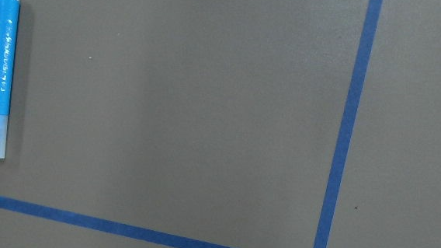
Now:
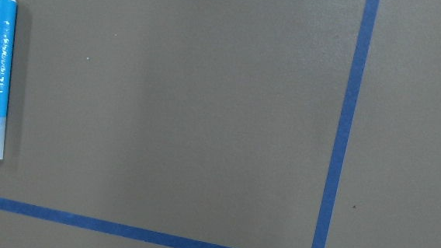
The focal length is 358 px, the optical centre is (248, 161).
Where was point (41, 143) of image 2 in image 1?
[43, 142]
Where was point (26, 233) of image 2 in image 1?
[27, 232]
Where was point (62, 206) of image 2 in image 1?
[63, 205]
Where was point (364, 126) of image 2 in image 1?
[366, 127]
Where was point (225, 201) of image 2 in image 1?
[227, 201]
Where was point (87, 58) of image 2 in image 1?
[89, 57]
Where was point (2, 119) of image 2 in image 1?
[3, 117]
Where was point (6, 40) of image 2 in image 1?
[9, 39]
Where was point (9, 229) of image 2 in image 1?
[10, 228]
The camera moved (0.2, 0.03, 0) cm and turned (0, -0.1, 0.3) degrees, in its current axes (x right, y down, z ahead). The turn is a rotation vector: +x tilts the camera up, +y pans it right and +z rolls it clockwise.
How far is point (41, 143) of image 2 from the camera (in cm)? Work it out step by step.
Same point in image 1: (43, 142)
Lens distortion: small
Without the rotation = (43, 142) rotated by (0, 0.1, -0.3) degrees = (44, 143)
Parallax in x = 44 − 41 = 3 px, too small to triangulate
Estimated depth ≈ 29.4 cm
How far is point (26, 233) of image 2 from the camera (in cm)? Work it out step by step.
Same point in image 1: (27, 232)
Lens distortion: small
Without the rotation = (27, 232) rotated by (0, 0.1, -0.3) degrees = (28, 233)
Parallax in x = 28 − 26 = 2 px, too small to triangulate
Estimated depth ≈ 29.7 cm
